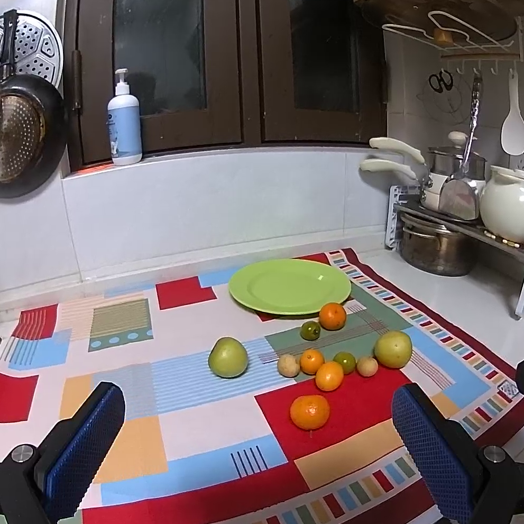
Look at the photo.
**Estimate the green pear's real width, not how big it looks in the image. Measure in centimeters. No need to be exact.**
~5 cm.

**What's the straight distance from the cloth seen at (135, 441) over to the green pear seen at (228, 358)? Measure in centimeters. No need to be exact.**
~15 cm.

**Give me the depth of the cloth. Measure in centimeters. No need to be exact.**
~30 cm.

**Which object, the green plate or the green pear, has more distance to the camera?**
The green plate.

